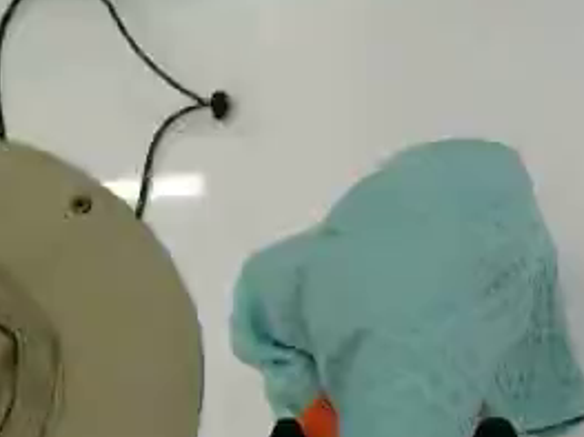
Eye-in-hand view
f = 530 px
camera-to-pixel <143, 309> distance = 34.0 cm
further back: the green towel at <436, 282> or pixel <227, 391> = pixel <227, 391>
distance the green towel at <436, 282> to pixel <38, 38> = 39.4 cm
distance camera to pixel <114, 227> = 36.4 cm
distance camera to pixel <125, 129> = 38.9 cm
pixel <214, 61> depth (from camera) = 38.6 cm
